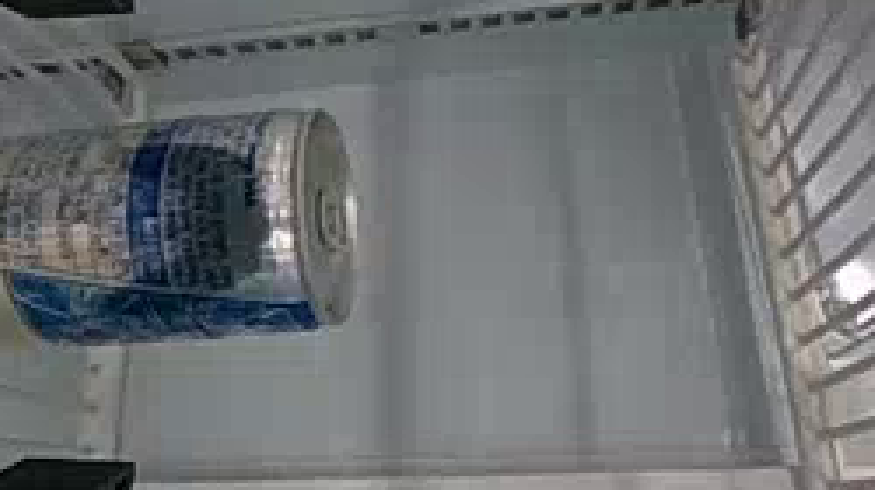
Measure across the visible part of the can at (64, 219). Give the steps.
True size ≈ 4.8 cm
Edges: (58, 136), (74, 345)
Size in the image = √((74 − 58)² + (345 − 136)²) = 210 px
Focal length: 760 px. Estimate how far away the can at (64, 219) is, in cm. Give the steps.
Depth = focal length × true size ÷ size in the image = 760 × 4.8 ÷ 210 = 17.4 cm
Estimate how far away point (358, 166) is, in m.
0.356
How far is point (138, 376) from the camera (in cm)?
33.6
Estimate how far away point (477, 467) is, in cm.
30.5
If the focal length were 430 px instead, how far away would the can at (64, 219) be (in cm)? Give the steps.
Depth = focal length × true size ÷ size in the image = 430 × 4.8 ÷ 210 = 9.8 cm
